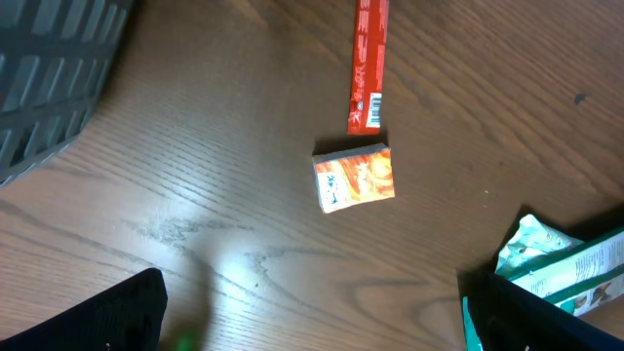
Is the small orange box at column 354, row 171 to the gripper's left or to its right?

right

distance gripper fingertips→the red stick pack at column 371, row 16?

about 260 millimetres

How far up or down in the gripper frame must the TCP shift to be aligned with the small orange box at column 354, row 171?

down: 53 millimetres

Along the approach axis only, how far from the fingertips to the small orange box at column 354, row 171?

about 195 millimetres

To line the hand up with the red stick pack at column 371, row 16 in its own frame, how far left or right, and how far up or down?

right: 51 millimetres, up: 77 millimetres

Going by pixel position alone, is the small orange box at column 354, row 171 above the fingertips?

yes

